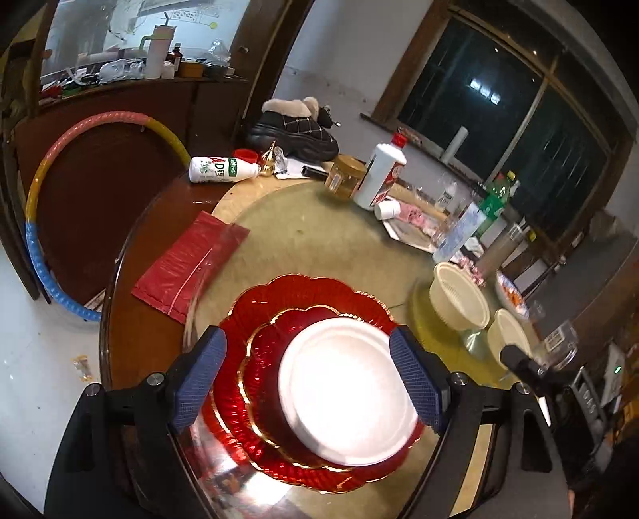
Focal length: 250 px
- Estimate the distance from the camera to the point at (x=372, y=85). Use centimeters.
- 132 centimetres
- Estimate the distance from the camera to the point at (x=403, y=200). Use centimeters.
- 77 centimetres
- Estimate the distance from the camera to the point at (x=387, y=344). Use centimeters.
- 22 centimetres
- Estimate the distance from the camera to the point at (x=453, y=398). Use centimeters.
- 6 centimetres
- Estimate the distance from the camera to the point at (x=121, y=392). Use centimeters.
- 6 centimetres
